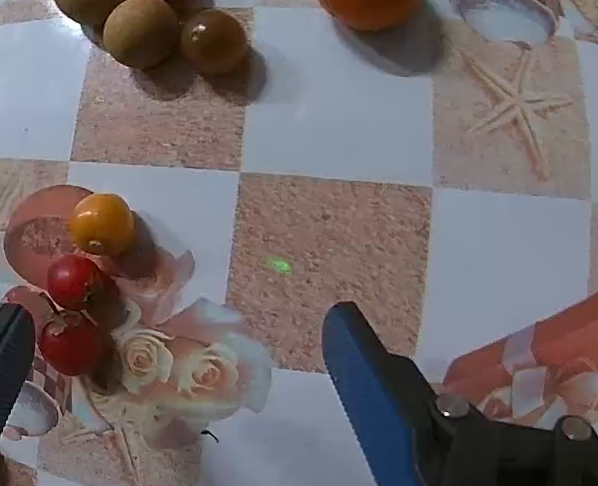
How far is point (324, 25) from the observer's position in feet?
0.53

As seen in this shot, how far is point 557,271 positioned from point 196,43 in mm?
149

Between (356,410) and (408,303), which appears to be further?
(408,303)

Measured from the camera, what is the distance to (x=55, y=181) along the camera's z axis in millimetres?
161

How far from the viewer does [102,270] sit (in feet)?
0.52

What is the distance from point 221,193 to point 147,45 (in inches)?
2.26

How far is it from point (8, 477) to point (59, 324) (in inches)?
3.46

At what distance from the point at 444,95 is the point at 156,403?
0.15 meters

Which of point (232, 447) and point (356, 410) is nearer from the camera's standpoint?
point (356, 410)

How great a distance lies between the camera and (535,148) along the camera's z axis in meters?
0.15

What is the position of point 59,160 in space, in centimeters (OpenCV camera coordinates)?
(-9.0, -3.1, 16.2)

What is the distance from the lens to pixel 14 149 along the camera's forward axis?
0.534ft

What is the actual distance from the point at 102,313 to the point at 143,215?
1.53 inches

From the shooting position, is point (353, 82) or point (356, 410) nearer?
point (356, 410)

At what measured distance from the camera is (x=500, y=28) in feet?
0.52

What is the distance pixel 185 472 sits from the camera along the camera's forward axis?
155mm

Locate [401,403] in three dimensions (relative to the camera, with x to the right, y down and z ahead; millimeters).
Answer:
(20, 30, 85)

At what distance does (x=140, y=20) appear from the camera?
5.53 inches

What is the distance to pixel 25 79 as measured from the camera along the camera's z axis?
16.4 cm

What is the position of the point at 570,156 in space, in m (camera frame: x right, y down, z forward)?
(0.104, -0.028, 0.155)

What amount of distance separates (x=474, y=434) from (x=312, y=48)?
0.14m
